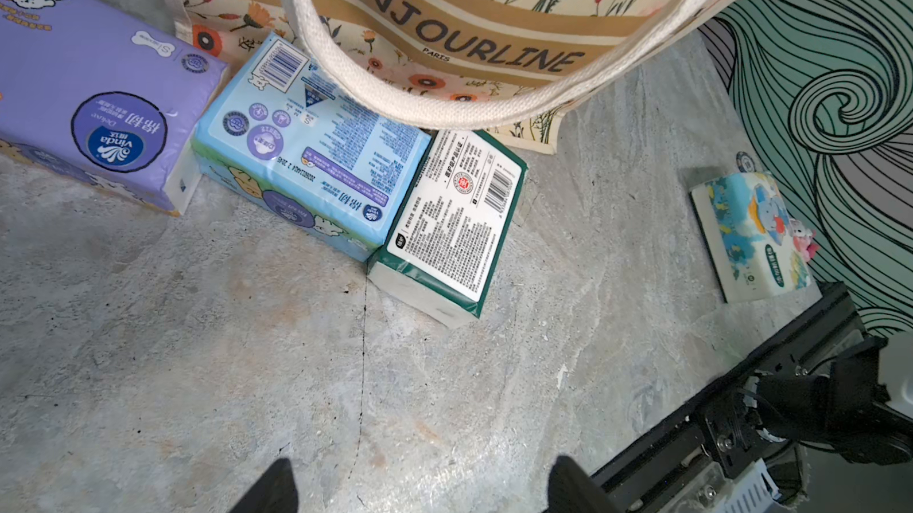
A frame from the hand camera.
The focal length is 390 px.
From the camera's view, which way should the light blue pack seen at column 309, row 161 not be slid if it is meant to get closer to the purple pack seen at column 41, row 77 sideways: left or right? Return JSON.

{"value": "right"}

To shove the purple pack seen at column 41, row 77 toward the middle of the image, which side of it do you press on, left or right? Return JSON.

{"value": "left"}

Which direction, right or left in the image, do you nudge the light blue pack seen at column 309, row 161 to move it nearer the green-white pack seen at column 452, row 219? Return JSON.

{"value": "right"}

